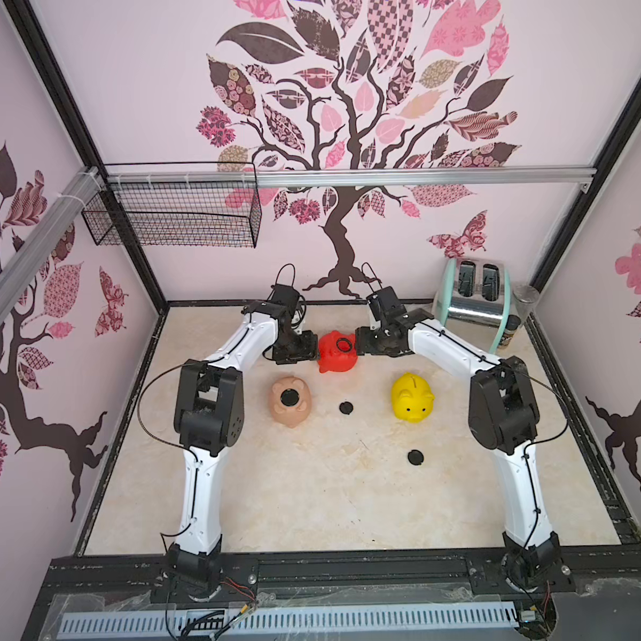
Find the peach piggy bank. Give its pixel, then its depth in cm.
(290, 399), 90.8 cm
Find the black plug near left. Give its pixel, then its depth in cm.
(290, 396), 91.3 cm
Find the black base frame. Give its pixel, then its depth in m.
(560, 594), 0.737 m
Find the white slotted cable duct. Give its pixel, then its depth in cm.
(304, 617), 71.4 cm
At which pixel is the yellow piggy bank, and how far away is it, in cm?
(413, 401), 91.4 cm
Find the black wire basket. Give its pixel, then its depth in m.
(211, 215), 0.815 m
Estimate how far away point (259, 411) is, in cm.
99.5
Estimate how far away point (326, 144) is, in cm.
90.7
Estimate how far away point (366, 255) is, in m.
1.177
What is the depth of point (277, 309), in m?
0.758
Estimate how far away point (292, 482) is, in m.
0.878
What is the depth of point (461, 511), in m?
0.836
